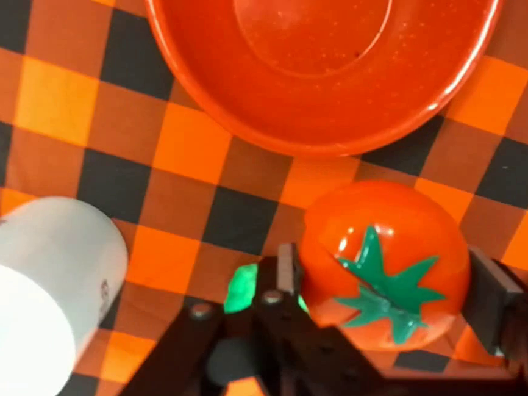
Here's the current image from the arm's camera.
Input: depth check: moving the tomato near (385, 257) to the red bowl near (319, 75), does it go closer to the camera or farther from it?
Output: Farther
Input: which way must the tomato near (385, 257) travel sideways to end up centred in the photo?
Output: Left
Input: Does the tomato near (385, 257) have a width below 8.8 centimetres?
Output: Yes
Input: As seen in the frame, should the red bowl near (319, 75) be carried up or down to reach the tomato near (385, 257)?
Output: Down
